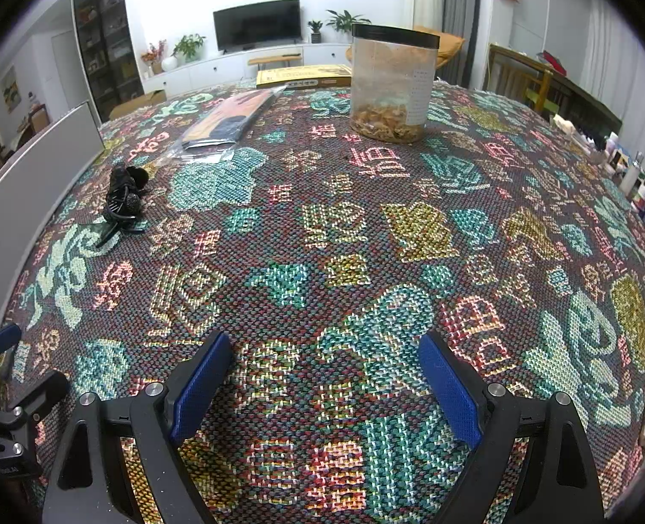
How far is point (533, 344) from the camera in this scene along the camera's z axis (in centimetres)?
10.6

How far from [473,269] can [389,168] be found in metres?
0.108

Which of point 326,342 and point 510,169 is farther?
point 510,169

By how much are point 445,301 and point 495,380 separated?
2.00 inches

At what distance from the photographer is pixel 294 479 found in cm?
7.8

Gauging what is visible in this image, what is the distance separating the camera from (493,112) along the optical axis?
1.132 feet

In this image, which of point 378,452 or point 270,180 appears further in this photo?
point 270,180

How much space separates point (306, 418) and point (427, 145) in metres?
0.259

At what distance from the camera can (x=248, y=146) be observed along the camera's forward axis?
235 millimetres

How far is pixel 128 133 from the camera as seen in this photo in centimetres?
32.5

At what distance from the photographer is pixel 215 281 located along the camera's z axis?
0.138 metres

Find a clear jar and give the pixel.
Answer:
[390, 83]

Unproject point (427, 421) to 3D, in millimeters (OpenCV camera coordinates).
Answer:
(45, 68, 91)

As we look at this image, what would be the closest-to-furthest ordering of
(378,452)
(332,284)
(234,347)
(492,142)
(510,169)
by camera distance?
(378,452)
(234,347)
(332,284)
(510,169)
(492,142)

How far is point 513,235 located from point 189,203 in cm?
24.5

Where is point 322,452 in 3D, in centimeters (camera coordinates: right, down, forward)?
(0.0, 7.7, 8.6)

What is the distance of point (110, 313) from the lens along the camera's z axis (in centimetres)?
12.5

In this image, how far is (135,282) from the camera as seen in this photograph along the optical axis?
0.139 m
